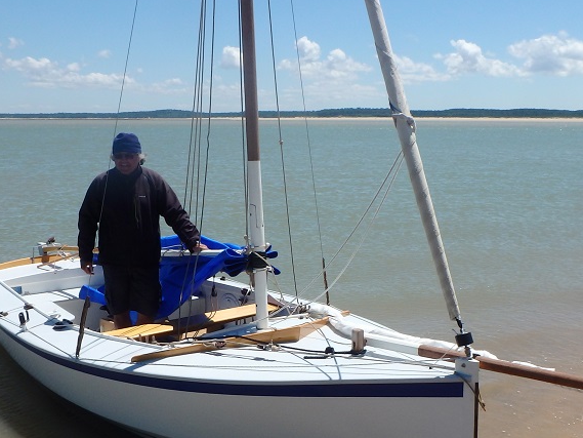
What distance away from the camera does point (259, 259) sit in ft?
20.8

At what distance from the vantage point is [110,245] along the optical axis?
22.1 feet

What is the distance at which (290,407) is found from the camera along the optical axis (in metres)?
5.05

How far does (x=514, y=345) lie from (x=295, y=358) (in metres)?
4.85

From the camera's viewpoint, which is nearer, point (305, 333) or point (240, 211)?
point (305, 333)

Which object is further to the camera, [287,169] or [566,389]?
[287,169]

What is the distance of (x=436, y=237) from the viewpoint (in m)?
4.89

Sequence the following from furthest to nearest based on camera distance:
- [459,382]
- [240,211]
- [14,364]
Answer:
1. [240,211]
2. [14,364]
3. [459,382]

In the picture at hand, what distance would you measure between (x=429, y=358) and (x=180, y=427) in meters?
2.06

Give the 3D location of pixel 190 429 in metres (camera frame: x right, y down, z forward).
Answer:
(-0.80, 1.66, 5.65)

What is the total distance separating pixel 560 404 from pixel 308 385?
3.58 metres

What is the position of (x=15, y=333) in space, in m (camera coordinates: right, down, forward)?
(-2.71, 1.14, 7.14)

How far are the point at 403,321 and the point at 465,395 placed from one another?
239 inches

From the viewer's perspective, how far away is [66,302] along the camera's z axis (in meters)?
8.22

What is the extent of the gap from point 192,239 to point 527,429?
361 centimetres

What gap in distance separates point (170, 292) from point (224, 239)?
10138 millimetres

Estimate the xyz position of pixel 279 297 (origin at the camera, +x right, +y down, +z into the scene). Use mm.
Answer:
(-124, 803, 7319)

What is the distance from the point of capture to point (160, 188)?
6.70 m

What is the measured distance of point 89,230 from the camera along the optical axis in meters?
6.74

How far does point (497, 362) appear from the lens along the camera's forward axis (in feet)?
15.5

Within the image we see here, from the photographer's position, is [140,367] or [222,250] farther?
[222,250]

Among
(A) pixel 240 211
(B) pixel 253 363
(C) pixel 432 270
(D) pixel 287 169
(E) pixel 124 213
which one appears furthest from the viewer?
(D) pixel 287 169

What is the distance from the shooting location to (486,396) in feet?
24.5
